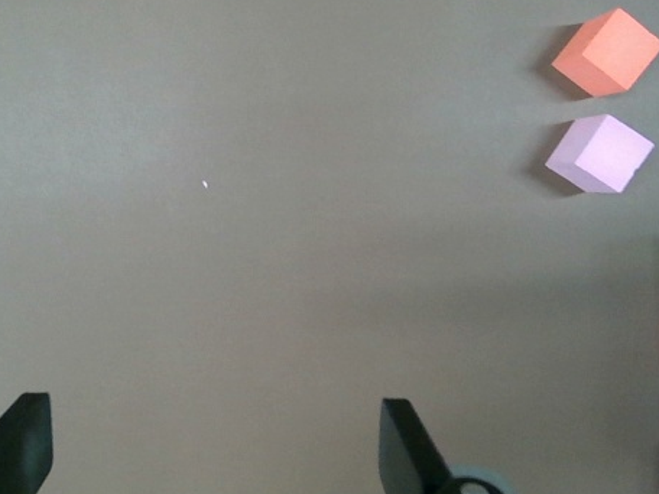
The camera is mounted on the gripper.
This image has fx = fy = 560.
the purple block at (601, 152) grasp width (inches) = 3
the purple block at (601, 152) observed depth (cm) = 57
